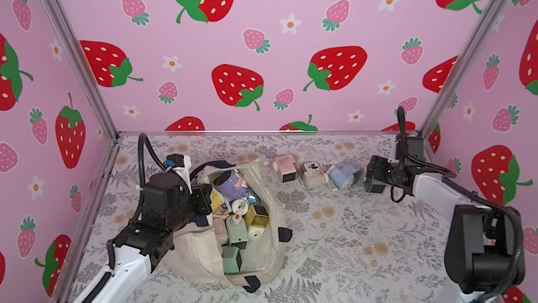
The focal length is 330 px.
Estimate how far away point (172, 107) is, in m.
1.18
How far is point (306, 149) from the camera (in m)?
1.19
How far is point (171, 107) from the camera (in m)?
1.18
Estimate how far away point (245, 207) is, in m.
0.95
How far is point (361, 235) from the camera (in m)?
0.97
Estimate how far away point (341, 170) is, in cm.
106.1
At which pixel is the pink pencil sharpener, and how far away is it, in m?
(286, 163), 1.076 m
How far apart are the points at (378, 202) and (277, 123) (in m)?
0.46
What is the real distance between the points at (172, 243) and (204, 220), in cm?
17.1
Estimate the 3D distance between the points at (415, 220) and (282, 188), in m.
0.42
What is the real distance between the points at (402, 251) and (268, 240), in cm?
39.1
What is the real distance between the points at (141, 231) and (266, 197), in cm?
36.9
